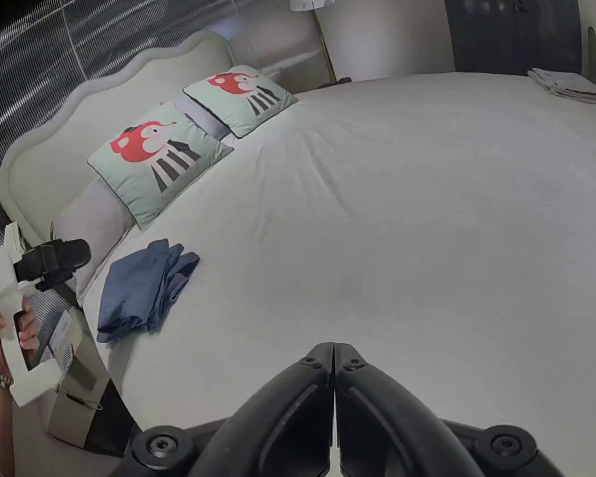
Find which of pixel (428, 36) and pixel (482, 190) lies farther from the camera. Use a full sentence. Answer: Out of pixel (428, 36) and pixel (482, 190), the one further from the camera is pixel (428, 36).
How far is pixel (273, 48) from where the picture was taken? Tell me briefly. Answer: The image puts pixel (273, 48) at a depth of 1.662 meters.
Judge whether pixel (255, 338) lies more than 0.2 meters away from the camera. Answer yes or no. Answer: Yes.
